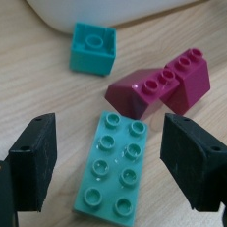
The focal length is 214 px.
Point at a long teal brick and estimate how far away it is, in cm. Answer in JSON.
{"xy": [113, 170], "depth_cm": 11.9}
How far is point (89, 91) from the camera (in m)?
0.158
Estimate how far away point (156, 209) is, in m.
0.121
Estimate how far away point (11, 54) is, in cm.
16.5
